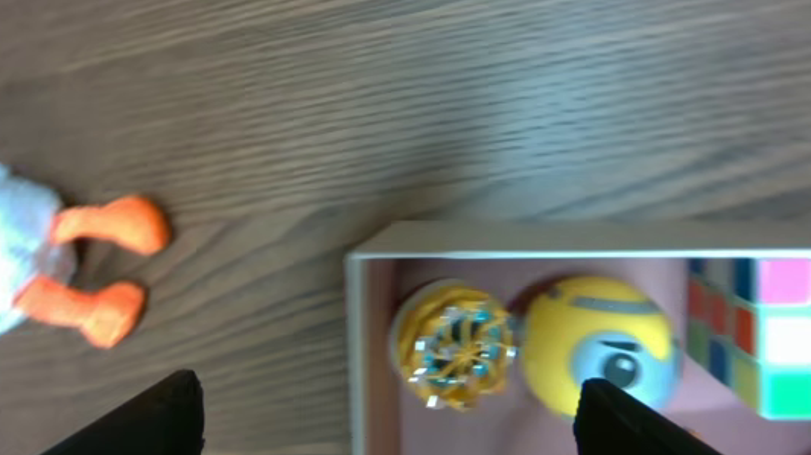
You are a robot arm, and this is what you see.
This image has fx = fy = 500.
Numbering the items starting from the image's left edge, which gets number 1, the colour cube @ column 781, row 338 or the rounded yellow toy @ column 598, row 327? the rounded yellow toy
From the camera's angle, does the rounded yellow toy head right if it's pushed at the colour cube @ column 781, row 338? yes
